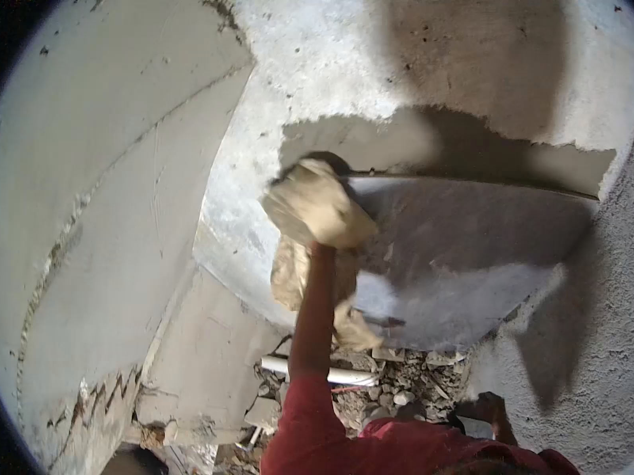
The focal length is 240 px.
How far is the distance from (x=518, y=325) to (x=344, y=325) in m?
0.64

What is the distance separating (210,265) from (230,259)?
0.20m

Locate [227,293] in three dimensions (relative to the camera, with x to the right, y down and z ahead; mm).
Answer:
(-476, 290, 1201)

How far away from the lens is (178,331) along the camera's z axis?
2.973ft

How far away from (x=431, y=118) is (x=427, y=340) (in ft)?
4.84

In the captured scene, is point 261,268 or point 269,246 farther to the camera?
point 261,268

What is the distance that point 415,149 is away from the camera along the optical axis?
1.056ft

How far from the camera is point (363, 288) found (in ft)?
2.34

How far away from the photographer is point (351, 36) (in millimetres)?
215

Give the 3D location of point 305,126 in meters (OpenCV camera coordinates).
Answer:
(-0.021, -0.171, 0.348)

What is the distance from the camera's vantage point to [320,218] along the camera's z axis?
1.141 ft

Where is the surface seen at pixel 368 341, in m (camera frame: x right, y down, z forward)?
(0.190, 0.399, 0.854)

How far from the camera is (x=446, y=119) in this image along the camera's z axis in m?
0.27

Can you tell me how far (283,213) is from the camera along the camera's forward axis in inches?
15.13

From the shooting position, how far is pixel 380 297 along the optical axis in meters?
0.75

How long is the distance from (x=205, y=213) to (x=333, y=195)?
18.41 inches

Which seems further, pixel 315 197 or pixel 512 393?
pixel 512 393

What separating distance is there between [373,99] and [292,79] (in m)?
0.12

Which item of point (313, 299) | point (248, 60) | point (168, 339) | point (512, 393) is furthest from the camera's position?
point (168, 339)

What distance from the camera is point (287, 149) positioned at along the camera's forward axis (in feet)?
1.30

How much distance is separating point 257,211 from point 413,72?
1.446 feet

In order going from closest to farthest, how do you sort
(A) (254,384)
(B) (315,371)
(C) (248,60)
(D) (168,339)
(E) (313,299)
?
1. (C) (248,60)
2. (B) (315,371)
3. (E) (313,299)
4. (D) (168,339)
5. (A) (254,384)
